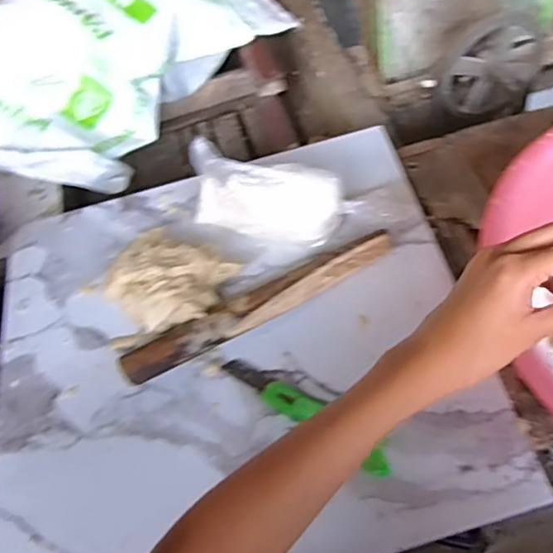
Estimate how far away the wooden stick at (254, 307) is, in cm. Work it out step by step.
Opposite edges: (123, 374), (391, 237)
True span ≈ 31.6 cm
Span in the image = √((391 - 123)² + (374 - 237)²) = 301 px
Focal length ≈ 560 px
Depth = focal length × true span / span in the image = 560 × 31.6 / 301 = 58.8 cm
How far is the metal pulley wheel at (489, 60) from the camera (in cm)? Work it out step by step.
Opposite edges: (439, 68), (541, 68)
True span ≈ 18.3 cm
Span in the image = 541 - 439 = 102 px
Depth = focal length × true span / span in the image = 560 × 18.3 / 102 = 100.5 cm
